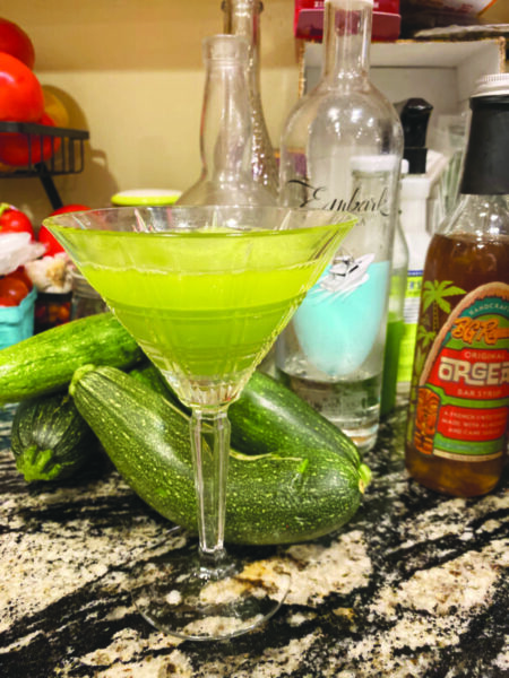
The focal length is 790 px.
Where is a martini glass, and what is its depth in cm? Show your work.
Position in the image: (205, 362)
Edges: (201, 209), (212, 636)
Size in pixels = sqrt((212 - 201)^2 + (636 - 209)^2) = 427 px
Real size: about 17.9 cm
Distance from the camera = focal length * real size / size in pixels = 790 * 17.9 / 427 = 33.1 cm
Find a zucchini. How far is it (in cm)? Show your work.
Position in the image: (252, 480)
Edges: (69, 390), (347, 519)
Size in pixels = sqrt((347 - 69)^2 + (519 - 390)^2) = 306 px
Real size: about 14.7 cm
Distance from the camera = focal length * real size / size in pixels = 790 * 14.7 / 306 = 38.0 cm
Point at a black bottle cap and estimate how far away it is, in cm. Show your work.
Position in the image: (415, 132)
Edges: (413, 97), (416, 173)
Size in pixels = sqrt((416 - 413)^2 + (173 - 97)^2) = 76 px
Real size: about 4.4 cm
Distance from the camera = focal length * real size / size in pixels = 790 * 4.4 / 76 = 45.7 cm
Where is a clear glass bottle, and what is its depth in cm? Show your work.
Position in the image: (226, 130)
Edges: (224, 35), (226, 202)
Size in pixels = sqrt((226 - 224)^2 + (202 - 35)^2) = 167 px
Real size: about 10.3 cm
Distance from the camera = focal length * real size / size in pixels = 790 * 10.3 / 167 = 48.7 cm
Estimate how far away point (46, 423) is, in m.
0.41
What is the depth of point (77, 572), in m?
0.37
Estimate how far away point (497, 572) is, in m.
0.37
